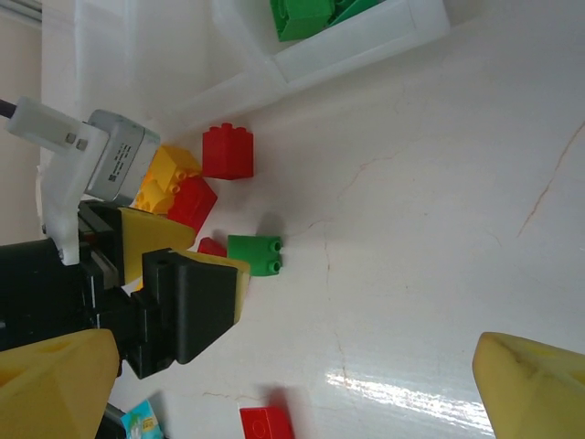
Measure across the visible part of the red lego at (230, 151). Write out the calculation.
Physical size ≈ 4.3 cm
Edges: (203, 151), (253, 151)
Size in the image = 253 - 203 = 50 px
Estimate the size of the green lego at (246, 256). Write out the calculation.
Physical size ≈ 4.1 cm
Edges: (228, 256), (280, 256)
Size in the image = 280 - 228 = 52 px
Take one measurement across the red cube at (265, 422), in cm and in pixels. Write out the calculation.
Physical size ≈ 3.8 cm
Edges: (242, 422), (289, 422)
Size in the image = 289 - 242 = 47 px
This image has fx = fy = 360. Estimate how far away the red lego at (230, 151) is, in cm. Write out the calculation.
Depth = focal length * physical size / size in the image = 360 * 4.3 / 50 = 31.0 cm
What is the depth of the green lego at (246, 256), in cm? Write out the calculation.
Depth = focal length * physical size / size in the image = 360 * 4.1 / 52 = 28.4 cm
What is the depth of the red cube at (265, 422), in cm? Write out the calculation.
Depth = focal length * physical size / size in the image = 360 * 3.8 / 47 = 29.1 cm
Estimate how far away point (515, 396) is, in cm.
7.8
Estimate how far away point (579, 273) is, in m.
0.172
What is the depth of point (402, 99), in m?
0.231
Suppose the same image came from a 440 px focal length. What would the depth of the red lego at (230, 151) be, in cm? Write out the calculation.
Depth = focal length * physical size / size in the image = 440 * 4.3 / 50 = 37.8 cm
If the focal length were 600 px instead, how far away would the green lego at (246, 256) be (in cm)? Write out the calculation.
Depth = focal length * physical size / size in the image = 600 * 4.1 / 52 = 47.3 cm
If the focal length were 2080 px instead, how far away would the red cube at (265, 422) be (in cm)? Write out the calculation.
Depth = focal length * physical size / size in the image = 2080 * 3.8 / 47 = 168.2 cm
